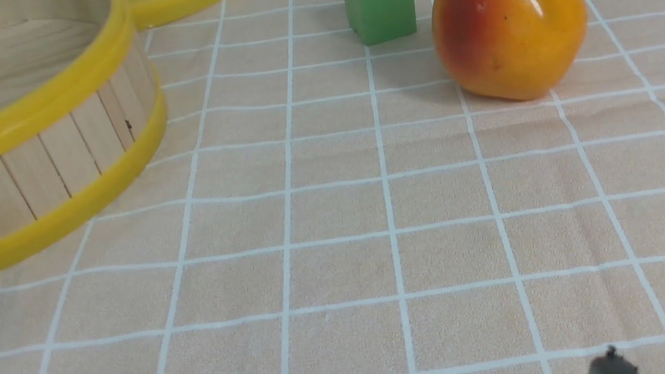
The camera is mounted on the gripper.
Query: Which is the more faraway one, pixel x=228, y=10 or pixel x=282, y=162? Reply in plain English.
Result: Of pixel x=228, y=10 and pixel x=282, y=162, the one sitting further away is pixel x=228, y=10.
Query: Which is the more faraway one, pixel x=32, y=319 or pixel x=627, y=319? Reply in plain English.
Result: Of pixel x=32, y=319 and pixel x=627, y=319, the one sitting further away is pixel x=32, y=319.
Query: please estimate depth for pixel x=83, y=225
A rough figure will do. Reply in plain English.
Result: Relative to the camera, pixel x=83, y=225 sits at a depth of 36 cm.
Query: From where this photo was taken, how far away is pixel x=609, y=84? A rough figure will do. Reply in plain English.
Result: The range from the camera to pixel x=609, y=84 is 38 cm.
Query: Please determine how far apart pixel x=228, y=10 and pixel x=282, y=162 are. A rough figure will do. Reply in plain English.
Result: The real-world distance between pixel x=228, y=10 and pixel x=282, y=162 is approximately 19 cm.
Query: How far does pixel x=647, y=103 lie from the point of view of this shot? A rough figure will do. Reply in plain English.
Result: The depth of pixel x=647, y=103 is 36 cm.
